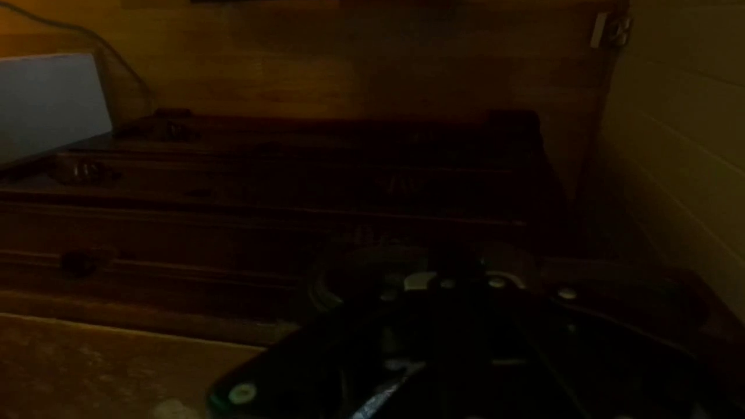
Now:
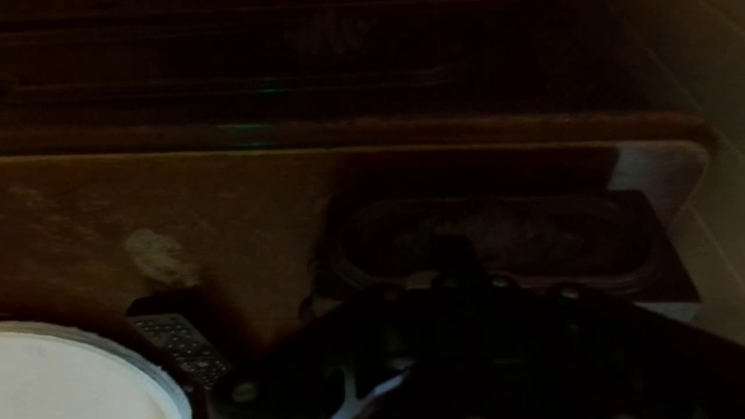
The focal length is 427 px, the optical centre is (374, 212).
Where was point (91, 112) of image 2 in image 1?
[163, 293]
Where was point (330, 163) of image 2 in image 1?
hidden
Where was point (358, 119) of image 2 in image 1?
hidden
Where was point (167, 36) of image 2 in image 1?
[240, 225]
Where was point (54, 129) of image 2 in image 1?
[130, 307]
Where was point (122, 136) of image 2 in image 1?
[180, 321]
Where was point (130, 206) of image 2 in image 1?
[168, 378]
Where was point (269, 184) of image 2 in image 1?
hidden
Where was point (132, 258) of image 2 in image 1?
out of view
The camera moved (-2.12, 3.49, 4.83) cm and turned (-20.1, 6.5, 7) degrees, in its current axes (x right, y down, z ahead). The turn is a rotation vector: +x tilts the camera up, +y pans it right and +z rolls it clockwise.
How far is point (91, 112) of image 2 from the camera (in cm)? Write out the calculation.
In image 1: (163, 293)
Lens distortion: small
Corrected for the turn = (163, 293) rotated by (20.1, -6.5, -7) degrees = (106, 172)
Shift in y = 172 - 112 = 60 px
Pixels from centre = 172 - 212 = -40 px
Depth = (focal length * move down - pixels from centre * move ahead) / shift = (427 * 3.49 - (-40) * 4.83) / 60 = (1490.23 - (-193.2)) / 60 = 1683.43 / 60 = 28.1 cm
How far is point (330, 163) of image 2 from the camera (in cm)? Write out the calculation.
In image 1: hidden, so can't triangulate
Depth by eye: about 25.7 cm
